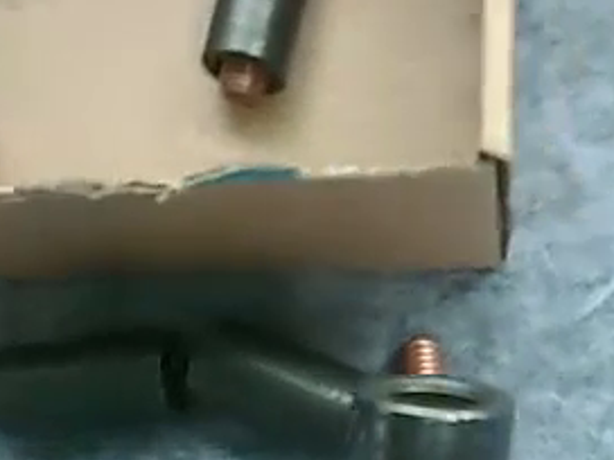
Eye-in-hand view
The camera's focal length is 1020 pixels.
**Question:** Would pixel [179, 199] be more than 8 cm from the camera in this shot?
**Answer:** Yes.

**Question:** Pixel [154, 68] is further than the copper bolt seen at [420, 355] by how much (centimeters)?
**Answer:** 3.9

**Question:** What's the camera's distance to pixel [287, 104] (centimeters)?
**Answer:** 22.6

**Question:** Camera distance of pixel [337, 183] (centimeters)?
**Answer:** 16.6

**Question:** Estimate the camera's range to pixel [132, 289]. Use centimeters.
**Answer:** 21.9

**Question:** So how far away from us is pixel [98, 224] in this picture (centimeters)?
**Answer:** 18.8

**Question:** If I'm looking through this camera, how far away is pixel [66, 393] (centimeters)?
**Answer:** 19.9

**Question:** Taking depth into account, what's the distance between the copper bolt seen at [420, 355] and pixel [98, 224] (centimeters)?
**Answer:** 6.3

